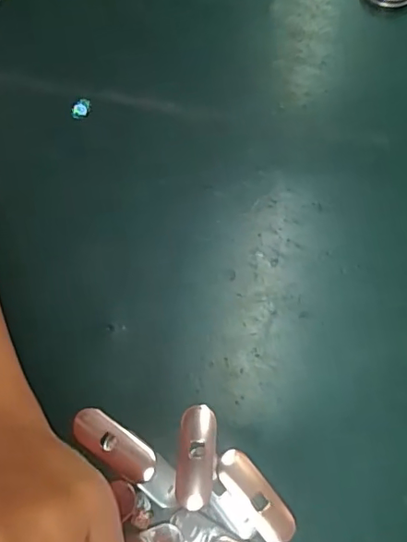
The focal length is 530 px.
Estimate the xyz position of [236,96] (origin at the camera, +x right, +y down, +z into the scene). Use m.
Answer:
(0.021, -0.111, 0.338)

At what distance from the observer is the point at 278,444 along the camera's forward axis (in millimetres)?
280

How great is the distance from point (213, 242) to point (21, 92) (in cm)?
16.2

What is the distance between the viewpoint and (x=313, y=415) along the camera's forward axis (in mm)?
283

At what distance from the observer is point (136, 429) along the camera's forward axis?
284mm

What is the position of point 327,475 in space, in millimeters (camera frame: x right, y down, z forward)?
(64, 106, 275)

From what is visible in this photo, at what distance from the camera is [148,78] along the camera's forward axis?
1.134 feet

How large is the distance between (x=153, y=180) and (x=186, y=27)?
11.5cm

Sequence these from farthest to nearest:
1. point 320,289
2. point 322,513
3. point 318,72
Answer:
1. point 318,72
2. point 320,289
3. point 322,513

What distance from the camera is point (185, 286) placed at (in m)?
0.30

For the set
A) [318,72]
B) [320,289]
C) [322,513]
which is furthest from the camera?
[318,72]

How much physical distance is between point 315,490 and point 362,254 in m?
0.13

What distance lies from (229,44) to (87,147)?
117 millimetres

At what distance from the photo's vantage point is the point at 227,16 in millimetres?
358

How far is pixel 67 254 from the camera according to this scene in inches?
12.22

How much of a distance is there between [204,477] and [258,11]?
0.970 feet

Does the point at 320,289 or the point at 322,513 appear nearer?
the point at 322,513

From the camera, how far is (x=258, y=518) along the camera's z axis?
267 mm

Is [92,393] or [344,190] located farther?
[344,190]

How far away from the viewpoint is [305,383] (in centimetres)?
28.8

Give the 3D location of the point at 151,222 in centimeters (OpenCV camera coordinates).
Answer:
(-3.1, -2.9, 31.7)

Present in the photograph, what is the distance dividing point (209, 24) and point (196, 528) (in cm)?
30.8

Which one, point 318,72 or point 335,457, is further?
point 318,72
